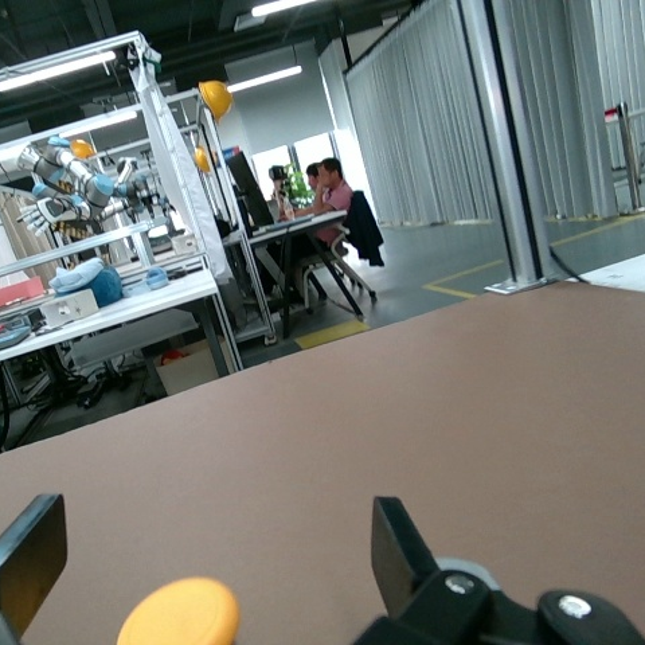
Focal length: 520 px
hand lateral shift for the cap (m) ... left 0.01
gripper-frame vertical shift to the cap (m) ... down 0.02
the cap distance to camera (m) ... 0.16
